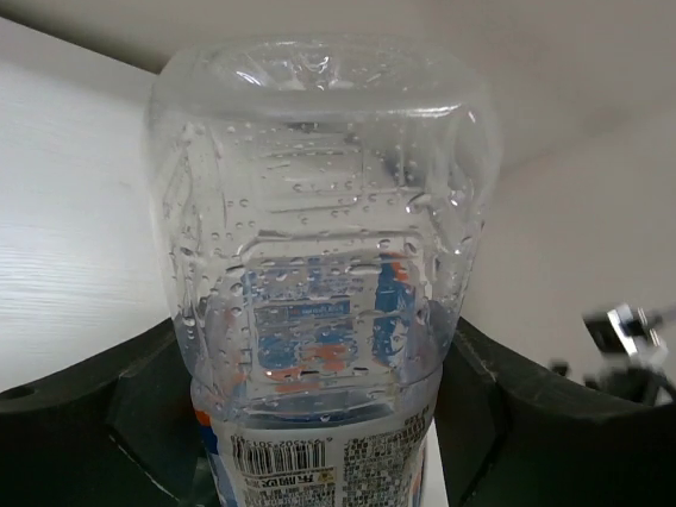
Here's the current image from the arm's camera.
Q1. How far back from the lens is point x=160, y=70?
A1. 61.7 cm.

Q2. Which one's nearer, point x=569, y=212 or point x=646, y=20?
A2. Point x=646, y=20.

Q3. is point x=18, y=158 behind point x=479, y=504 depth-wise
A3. Yes.

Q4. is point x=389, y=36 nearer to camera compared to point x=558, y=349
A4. Yes.

